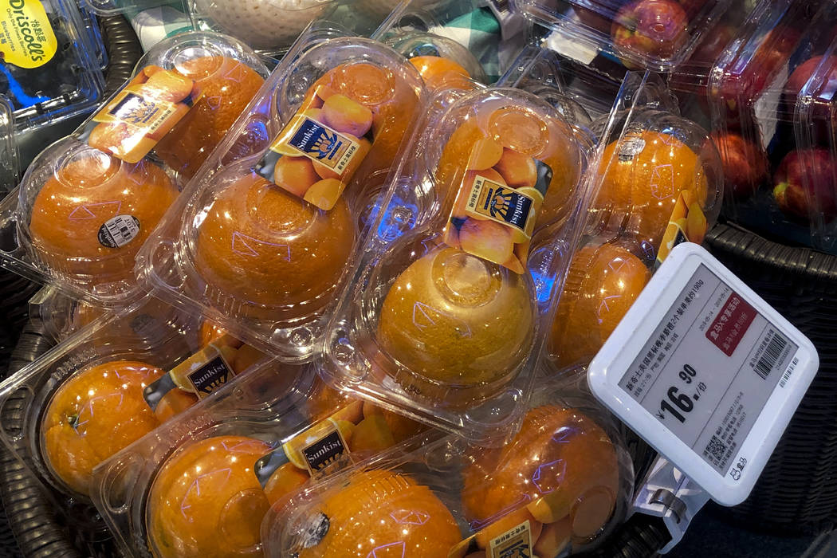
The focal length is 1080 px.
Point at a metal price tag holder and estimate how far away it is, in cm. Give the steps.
Position in the image: (701, 383)
Opposite edges: (673, 546), (705, 250)
Size in the image = √((705 − 673)² + (546 − 250)²) = 298 px
True size ≈ 14.5 cm
Distance from the camera = focal length × true size / size in the image = 1080 × 14.5 / 298 = 52.6 cm
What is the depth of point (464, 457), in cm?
59.4
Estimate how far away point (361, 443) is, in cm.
59.8
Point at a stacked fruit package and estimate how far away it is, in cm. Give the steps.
Position in the image: (462, 264)
Opposite edges: (409, 414), (522, 93)
Size in the image = √((522 − 409)² + (414 − 93)²) = 340 px
True size ≈ 18.4 cm
Distance from the camera = focal length × true size / size in the image = 1080 × 18.4 / 340 = 58.4 cm
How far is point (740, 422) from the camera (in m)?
0.52
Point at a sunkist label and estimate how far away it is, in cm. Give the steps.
Position in the image: (497, 215)
Opposite edges: (468, 252), (540, 161)
Size in the image = √((540 − 468)² + (252 − 161)²) = 116 px
True size ≈ 6.1 cm
Distance from the camera = focal length × true size / size in the image = 1080 × 6.1 / 116 = 56.8 cm
